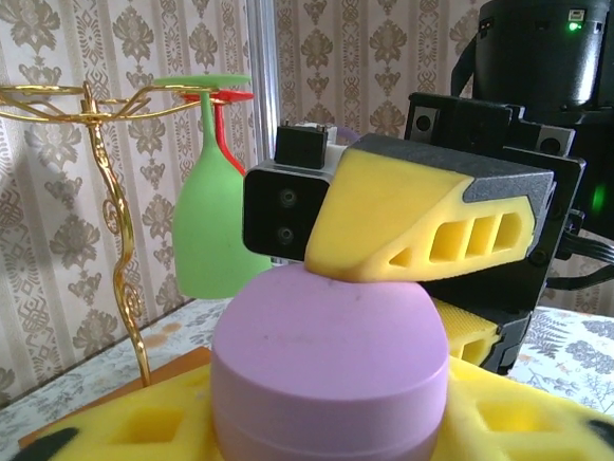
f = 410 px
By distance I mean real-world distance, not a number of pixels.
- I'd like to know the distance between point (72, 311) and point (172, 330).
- 14.0 cm
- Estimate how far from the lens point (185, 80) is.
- 28.7 cm
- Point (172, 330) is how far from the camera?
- 63.5 cm
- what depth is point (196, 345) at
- 59.1 cm
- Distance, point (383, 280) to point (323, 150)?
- 10.3 cm
